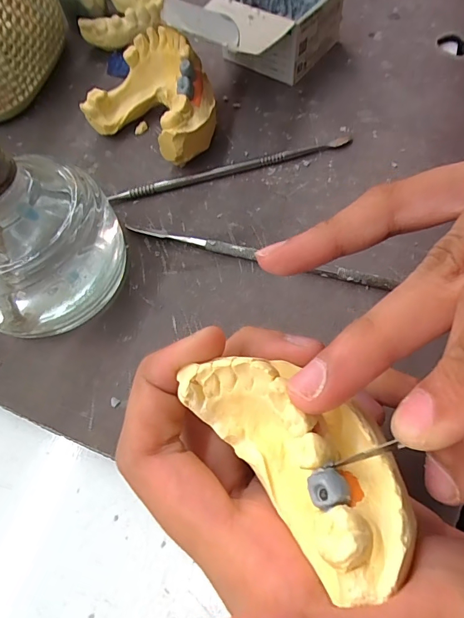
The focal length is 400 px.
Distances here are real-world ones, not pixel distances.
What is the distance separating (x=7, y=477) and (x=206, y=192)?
0.515ft

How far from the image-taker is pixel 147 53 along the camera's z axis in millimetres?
218

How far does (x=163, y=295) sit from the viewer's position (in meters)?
0.185

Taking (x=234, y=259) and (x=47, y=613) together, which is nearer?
(x=47, y=613)

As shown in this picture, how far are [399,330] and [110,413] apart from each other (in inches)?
4.61

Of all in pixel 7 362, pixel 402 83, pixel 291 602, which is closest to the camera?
pixel 291 602

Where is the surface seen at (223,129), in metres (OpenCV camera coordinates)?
(-0.005, -0.105, 0.234)

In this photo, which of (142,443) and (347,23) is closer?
(142,443)

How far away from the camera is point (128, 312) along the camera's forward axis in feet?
0.600

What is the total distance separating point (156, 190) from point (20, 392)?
117mm

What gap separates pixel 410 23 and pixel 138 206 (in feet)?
0.728

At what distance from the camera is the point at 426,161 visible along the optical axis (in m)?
0.211

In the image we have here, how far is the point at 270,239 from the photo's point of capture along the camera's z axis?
196mm

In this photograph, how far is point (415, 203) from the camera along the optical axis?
106 mm

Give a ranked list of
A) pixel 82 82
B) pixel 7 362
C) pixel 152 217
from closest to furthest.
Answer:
1. pixel 7 362
2. pixel 152 217
3. pixel 82 82

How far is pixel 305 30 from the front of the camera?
0.728 feet

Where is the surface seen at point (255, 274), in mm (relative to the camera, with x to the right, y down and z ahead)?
(11, -16, 188)

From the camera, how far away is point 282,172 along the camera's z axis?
215 mm

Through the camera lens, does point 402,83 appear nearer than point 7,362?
No

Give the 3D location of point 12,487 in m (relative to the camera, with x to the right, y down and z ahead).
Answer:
(-0.085, 0.069, 0.155)

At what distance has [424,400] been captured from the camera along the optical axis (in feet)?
0.258

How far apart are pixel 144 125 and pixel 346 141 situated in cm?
11.5

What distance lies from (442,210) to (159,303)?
4.74 inches
